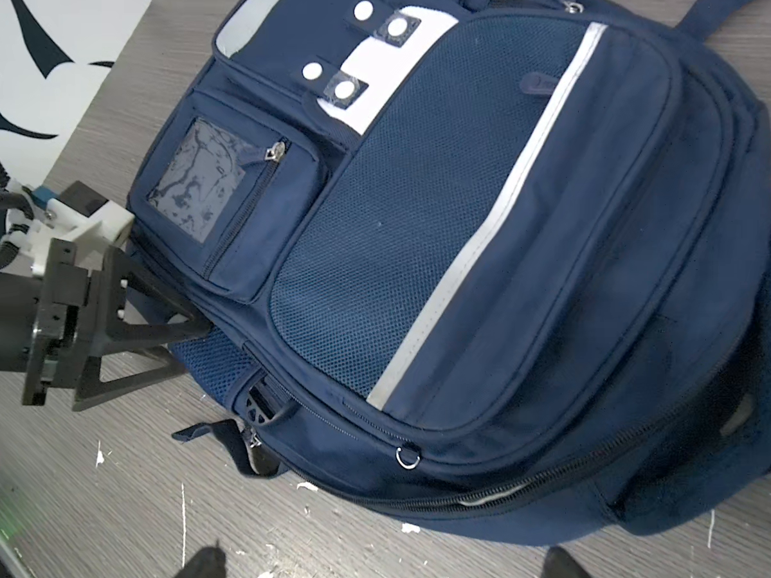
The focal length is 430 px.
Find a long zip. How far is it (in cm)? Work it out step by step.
Location: (279, 146)
Endpoints: (208, 276), (283, 140)
Size in the image = sqrt((283 - 208)^2 + (276 - 140)^2) = 155 px
Actual size ≈ 9.4 cm
Distance from the camera = focal length * actual size / size in the image = 430 * 9.4 / 155 = 26.1 cm
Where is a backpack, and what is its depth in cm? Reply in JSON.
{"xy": [455, 202], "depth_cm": 20.9}
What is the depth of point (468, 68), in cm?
23.4
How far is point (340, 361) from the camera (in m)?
0.203
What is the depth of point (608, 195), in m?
0.183
